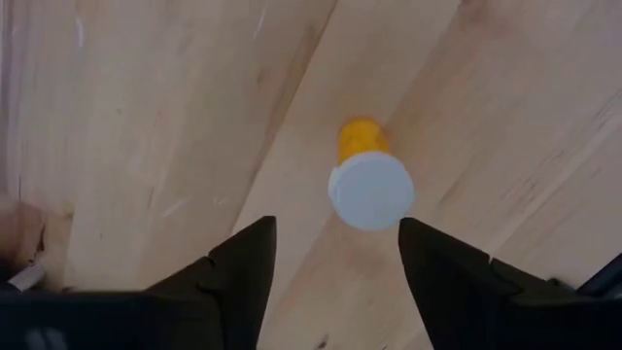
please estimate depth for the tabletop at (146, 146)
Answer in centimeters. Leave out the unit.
17.9
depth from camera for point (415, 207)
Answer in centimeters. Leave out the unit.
19.5
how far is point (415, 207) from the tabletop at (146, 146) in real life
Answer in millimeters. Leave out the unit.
164
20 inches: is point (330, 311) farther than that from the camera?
No.
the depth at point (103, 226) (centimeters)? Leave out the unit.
20.0
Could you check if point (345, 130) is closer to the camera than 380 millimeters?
Yes.
